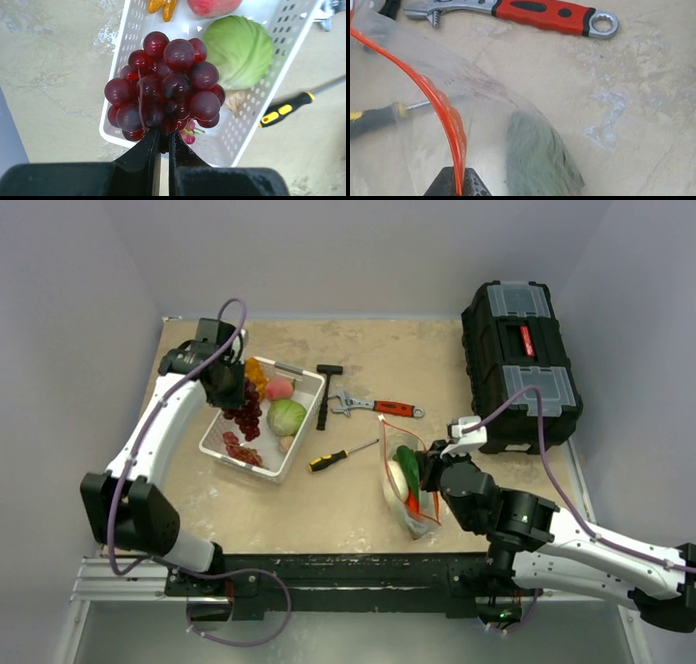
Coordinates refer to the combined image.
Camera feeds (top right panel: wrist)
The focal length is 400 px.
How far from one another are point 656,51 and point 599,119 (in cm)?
9.3

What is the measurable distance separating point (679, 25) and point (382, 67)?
1.045 feet

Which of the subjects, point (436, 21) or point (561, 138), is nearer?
point (561, 138)

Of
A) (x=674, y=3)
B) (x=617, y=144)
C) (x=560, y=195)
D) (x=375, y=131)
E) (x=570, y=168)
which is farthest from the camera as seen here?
(x=674, y=3)

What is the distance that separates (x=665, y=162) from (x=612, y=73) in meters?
0.095

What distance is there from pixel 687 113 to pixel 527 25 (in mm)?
180

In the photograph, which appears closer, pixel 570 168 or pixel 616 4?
pixel 570 168

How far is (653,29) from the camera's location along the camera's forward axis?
41.9 cm

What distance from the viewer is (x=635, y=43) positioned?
414mm

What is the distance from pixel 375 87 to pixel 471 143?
14.5 cm

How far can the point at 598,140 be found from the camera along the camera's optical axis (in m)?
0.375

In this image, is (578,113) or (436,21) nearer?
(578,113)

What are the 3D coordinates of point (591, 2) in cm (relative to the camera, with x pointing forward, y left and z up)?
(44.3, -7.3, 10.6)

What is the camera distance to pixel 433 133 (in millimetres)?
391

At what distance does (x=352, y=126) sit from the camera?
15.93 inches

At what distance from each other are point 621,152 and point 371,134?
0.247 m

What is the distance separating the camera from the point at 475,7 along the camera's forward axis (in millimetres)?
446

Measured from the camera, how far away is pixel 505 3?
43.6 cm

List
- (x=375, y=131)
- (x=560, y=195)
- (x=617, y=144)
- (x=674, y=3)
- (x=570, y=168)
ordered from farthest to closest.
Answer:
(x=674, y=3) > (x=375, y=131) > (x=617, y=144) > (x=570, y=168) > (x=560, y=195)

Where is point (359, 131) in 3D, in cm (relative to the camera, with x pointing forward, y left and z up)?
(40.2, 17.4, -3.7)

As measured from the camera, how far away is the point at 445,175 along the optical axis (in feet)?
0.418

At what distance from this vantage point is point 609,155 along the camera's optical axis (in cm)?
36.8

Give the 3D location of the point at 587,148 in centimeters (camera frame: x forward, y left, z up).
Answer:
(37.3, -5.7, -4.5)
